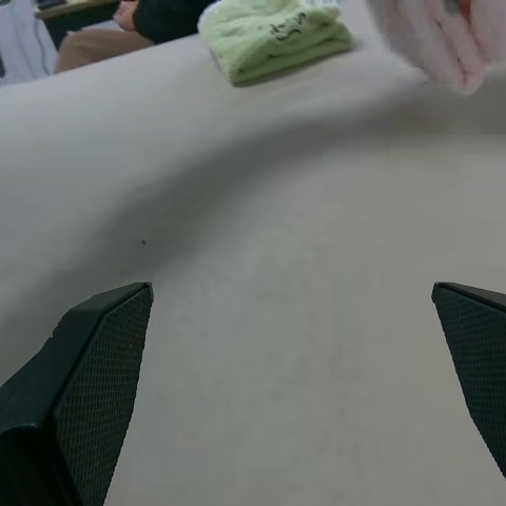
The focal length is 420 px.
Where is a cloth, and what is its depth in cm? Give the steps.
Location: (94, 44)
Endpoints: (58, 55), (136, 32)
Span in pixels = √((136 - 58)² + (55 - 32)²) = 81 px
Actual span ≈ 17.8 cm
Distance = focal length · actual span / span in pixels = 420 · 17.8 / 81 = 92.3 cm
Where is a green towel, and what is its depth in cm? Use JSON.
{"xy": [256, 39], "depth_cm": 46.7}
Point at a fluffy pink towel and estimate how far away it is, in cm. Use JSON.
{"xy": [452, 39], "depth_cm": 31.1}
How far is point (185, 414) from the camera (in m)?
0.205
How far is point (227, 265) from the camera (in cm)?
27.0
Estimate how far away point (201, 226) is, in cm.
30.1
